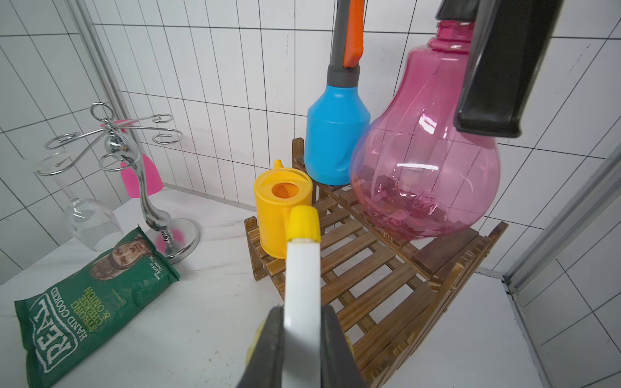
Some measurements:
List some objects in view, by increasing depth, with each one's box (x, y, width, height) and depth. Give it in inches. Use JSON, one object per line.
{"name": "pink transparent spray bottle", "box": [350, 0, 211, 240], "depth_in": 7.8}
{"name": "blue spray bottle", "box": [304, 0, 66, 185], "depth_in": 11.2}
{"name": "yellow watering can", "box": [254, 160, 59, 99], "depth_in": 13.6}
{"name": "wooden slatted rack", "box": [245, 183, 263, 204], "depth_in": 15.6}
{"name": "green chip bag", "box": [15, 227, 165, 161], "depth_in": 15.7}
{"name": "clear wine glass", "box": [38, 151, 85, 100], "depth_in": 16.1}
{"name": "silver wine glass holder", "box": [36, 102, 164, 162], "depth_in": 23.2}

